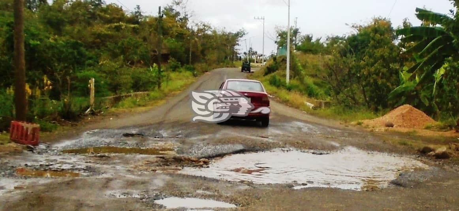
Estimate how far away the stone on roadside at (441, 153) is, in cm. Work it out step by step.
Edge pixels: (433, 155), (450, 155)
Physical size ≈ 39.5 cm
Size in pixels = 450 - 433 = 17 px
Focal length ≈ 460 px
Depth = focal length · physical size / size in pixels = 460 · 39.5 / 17 = 1068.8 cm
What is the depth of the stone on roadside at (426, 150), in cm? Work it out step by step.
Edge pixels: (419, 152), (433, 148)
Physical size ≈ 35.7 cm
Size in pixels = √((433 - 419)² + (152 - 148)²) = 15 px
Depth = focal length · physical size / size in pixels = 460 · 35.7 / 15 = 1094.8 cm
